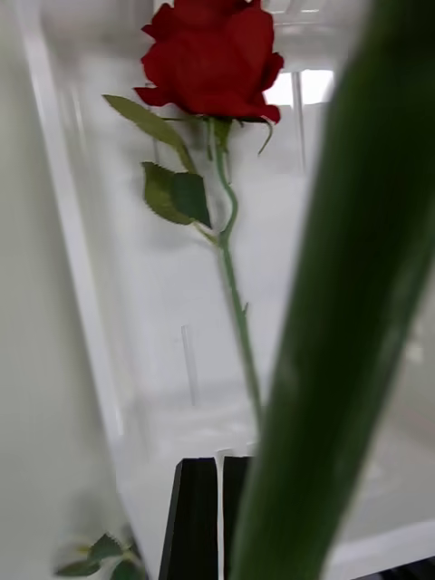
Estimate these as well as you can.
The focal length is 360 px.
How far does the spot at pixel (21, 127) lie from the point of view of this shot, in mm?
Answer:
245
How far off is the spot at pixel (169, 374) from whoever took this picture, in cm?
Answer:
29
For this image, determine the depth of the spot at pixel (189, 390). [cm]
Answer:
29
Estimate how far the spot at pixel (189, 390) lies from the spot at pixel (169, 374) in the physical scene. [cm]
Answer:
2
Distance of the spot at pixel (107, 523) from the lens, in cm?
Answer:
31
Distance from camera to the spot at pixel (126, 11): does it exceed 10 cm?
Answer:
yes
